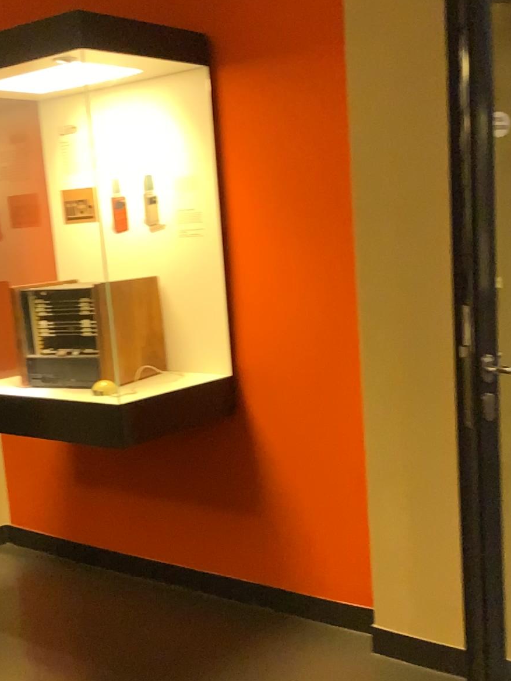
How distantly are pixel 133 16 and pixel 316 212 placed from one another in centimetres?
105

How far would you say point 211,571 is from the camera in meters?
3.66

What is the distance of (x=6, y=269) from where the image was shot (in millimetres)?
4199

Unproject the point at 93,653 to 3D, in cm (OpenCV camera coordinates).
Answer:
(-57, 109, 318)

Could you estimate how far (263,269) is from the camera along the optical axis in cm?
330

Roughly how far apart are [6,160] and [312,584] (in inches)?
88.6

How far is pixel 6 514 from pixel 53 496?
1.58 feet

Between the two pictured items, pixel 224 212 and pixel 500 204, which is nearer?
pixel 500 204

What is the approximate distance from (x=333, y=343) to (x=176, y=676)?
1.22 m

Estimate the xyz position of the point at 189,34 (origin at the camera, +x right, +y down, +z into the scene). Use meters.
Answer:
(-0.23, -1.05, 3.28)

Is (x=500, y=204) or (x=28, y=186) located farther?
(x=28, y=186)

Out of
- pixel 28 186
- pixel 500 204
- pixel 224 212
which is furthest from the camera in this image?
pixel 28 186

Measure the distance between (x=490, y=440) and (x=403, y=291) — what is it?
0.61 metres

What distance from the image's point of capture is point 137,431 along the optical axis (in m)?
3.12

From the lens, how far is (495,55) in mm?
2525

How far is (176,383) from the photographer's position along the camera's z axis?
321cm

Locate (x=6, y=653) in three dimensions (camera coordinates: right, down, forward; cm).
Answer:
(-87, 110, 320)

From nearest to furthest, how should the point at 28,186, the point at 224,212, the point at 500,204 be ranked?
the point at 500,204
the point at 224,212
the point at 28,186

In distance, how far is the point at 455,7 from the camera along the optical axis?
232 centimetres

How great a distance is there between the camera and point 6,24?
154 inches

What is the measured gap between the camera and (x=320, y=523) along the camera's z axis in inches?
130

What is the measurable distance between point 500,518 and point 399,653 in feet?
2.54
